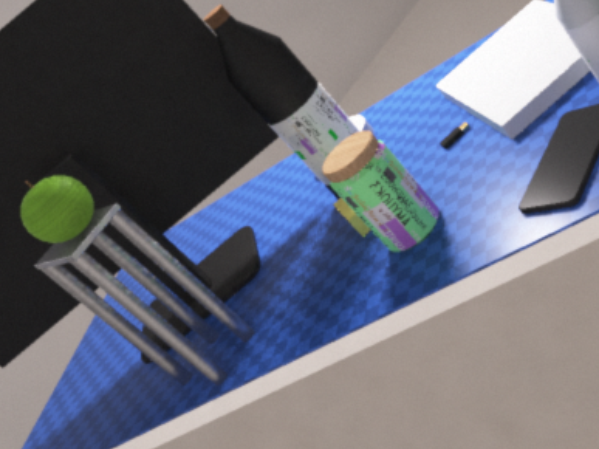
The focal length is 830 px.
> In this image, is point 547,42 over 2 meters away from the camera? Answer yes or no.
no
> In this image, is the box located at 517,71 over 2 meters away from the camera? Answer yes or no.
no
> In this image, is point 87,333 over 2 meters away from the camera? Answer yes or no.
no
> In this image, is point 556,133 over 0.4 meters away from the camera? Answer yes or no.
yes
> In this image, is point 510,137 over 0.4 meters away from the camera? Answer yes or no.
yes
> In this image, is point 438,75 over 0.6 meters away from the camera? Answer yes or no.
yes
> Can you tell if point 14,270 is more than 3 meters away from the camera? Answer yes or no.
no
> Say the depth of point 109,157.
1.183 meters
